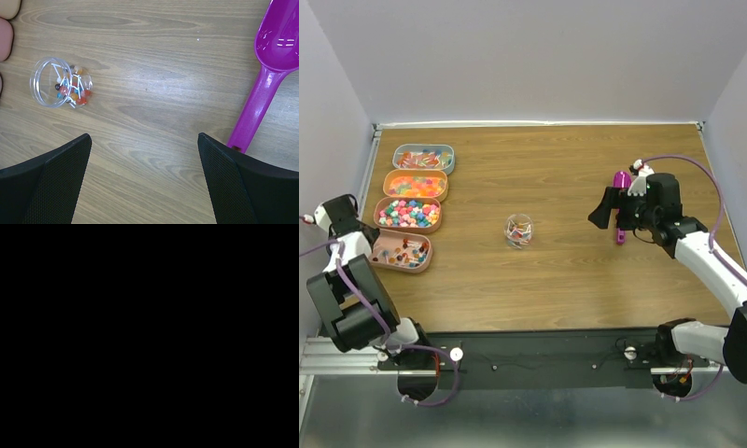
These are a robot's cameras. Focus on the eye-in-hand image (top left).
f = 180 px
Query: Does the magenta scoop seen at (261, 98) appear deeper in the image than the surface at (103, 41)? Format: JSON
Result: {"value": false}
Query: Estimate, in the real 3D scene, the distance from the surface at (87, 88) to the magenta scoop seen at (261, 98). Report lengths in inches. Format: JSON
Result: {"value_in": 10.9}
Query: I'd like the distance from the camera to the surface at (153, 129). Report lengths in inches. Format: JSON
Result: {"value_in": 11.2}
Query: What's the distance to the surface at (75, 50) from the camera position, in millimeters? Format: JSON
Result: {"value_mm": 352}
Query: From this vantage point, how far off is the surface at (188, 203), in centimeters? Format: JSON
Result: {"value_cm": 26.0}
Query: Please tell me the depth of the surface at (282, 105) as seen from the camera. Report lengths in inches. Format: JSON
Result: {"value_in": 8.4}
